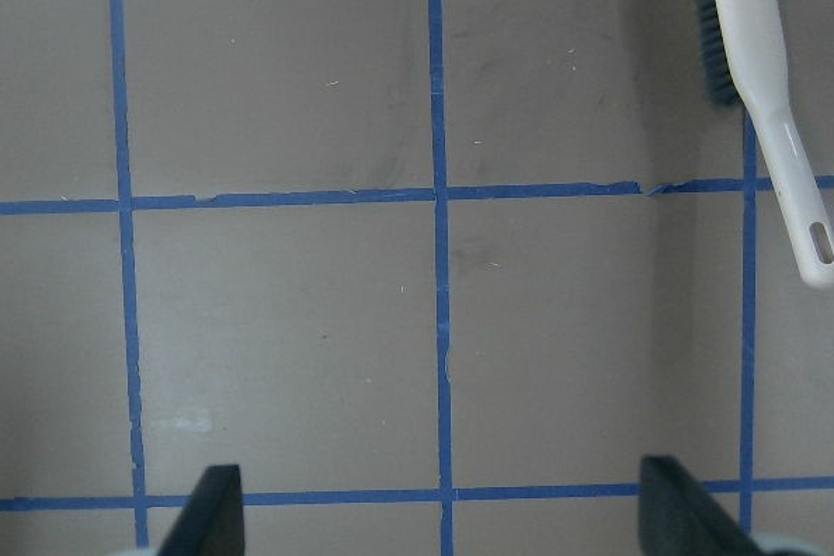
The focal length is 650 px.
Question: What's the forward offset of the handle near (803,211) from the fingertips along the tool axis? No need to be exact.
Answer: 27 cm.

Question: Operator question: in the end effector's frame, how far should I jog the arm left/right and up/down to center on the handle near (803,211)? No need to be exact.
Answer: The gripper should go 25 cm right and 5 cm up.

